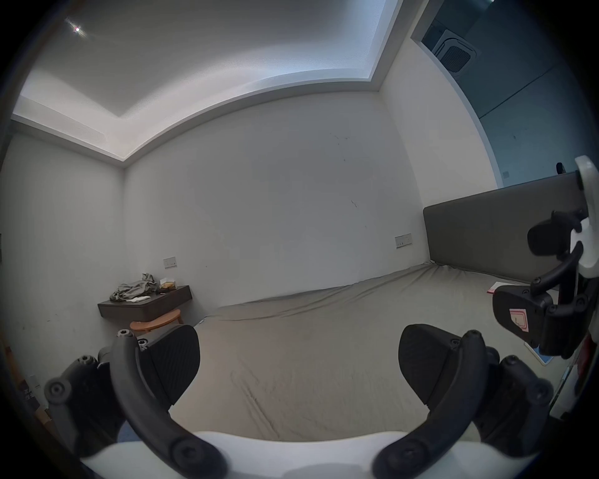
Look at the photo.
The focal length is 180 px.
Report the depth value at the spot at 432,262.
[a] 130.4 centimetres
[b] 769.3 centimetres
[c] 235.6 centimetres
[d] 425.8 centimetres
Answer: [a]
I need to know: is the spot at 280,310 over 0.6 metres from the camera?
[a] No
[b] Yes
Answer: [b]
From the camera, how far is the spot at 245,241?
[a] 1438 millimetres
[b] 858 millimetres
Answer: [a]
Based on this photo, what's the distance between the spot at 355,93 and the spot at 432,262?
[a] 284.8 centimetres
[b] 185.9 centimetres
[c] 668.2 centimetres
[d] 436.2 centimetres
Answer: [b]
